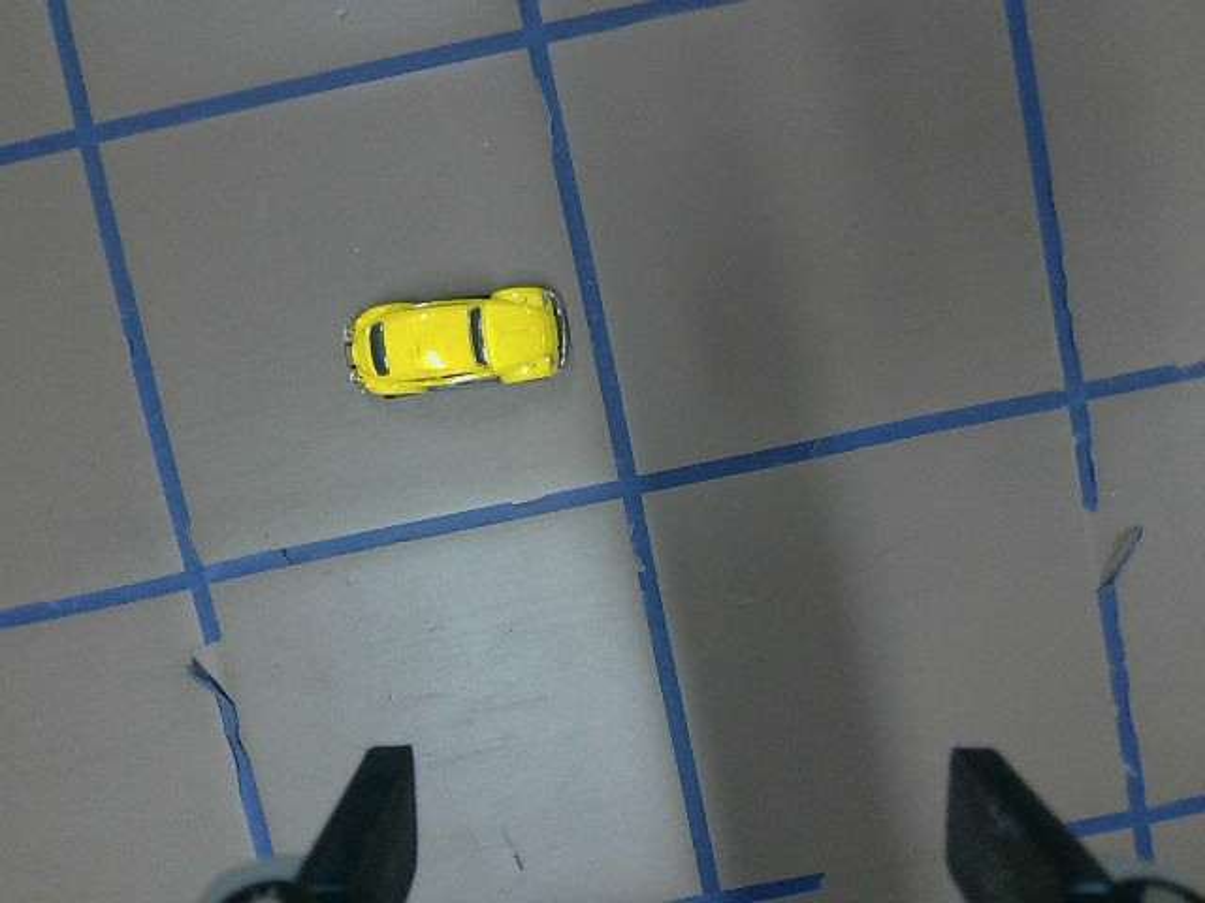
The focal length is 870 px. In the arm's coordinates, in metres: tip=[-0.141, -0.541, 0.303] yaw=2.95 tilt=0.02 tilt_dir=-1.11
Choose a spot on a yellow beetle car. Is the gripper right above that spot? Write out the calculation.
Yellow beetle car: at (509, 337)
Spot straight below the gripper: (638, 510)
Gap right in the image: about -0.064 m
Gap up in the image: about 0.092 m
Image right, in the arm's axes = (cos(yaw), sin(yaw)) = (cos(2.95), sin(2.95)) = (-0.982, 0.190)
Image up, in the arm's axes = (-sin(yaw), cos(yaw)) = (-0.190, -0.982)
Move = gap right * image right + gap up * image up = -0.064 * (-0.982, 0.190) + 0.092 * (-0.190, -0.982) = (0.045, -0.103) m
Target = tip + move = (-0.141, -0.541) + (0.045, -0.103) = (-0.096, -0.644) m
Distance to move = sqrt(0.045^2 + (-0.103)^2) = 0.112 m
Lined up (within 0.02 m)? 0.112 >= 0.02, so no
